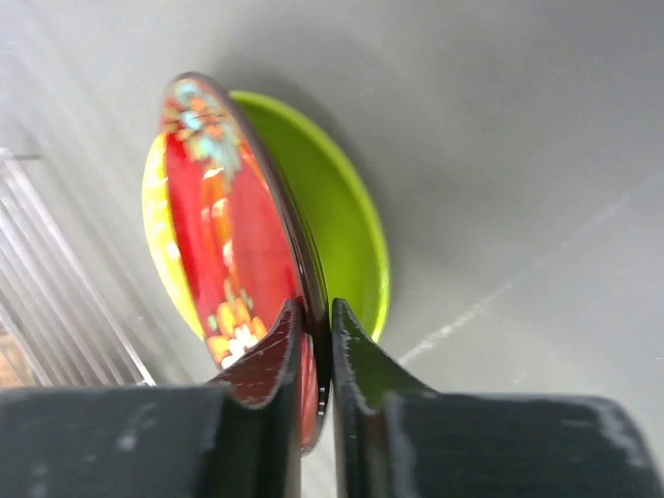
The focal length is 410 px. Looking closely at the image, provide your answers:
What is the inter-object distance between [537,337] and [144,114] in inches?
9.09

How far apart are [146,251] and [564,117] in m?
0.25

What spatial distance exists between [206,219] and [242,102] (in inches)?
2.21

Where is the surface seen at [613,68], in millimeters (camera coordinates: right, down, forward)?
(83, -54, 118)

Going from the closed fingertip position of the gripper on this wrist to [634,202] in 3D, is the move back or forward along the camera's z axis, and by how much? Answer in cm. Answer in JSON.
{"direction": "back", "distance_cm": 2.3}

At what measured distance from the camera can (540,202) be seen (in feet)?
0.46

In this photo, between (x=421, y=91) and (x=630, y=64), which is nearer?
(x=630, y=64)

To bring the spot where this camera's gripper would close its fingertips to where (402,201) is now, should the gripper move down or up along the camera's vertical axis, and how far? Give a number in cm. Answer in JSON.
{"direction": "up", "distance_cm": 4.1}

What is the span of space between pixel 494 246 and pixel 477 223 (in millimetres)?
11

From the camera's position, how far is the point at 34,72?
275 mm

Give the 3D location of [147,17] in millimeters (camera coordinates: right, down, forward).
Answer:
(-94, -120, 205)

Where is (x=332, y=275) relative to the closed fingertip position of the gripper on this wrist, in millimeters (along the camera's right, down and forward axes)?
(4, -10, 34)

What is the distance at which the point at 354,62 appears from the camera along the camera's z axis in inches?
6.20

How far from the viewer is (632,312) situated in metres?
0.14

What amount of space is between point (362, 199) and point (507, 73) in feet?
0.22

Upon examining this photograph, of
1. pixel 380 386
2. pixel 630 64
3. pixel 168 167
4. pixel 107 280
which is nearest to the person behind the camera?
pixel 380 386

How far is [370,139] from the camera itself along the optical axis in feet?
0.54

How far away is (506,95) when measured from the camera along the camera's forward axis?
134 mm

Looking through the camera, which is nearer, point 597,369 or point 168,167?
point 597,369

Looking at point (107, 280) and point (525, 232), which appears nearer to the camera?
point (525, 232)

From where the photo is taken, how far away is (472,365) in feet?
0.58

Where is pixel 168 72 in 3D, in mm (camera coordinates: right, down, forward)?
(-85, -94, 210)

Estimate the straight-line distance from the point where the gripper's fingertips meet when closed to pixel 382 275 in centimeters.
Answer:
3.6

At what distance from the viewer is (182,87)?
168 mm

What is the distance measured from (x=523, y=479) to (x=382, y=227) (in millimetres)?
149

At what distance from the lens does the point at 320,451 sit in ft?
0.35

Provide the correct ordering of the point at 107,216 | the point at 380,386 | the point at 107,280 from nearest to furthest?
the point at 380,386 < the point at 107,216 < the point at 107,280
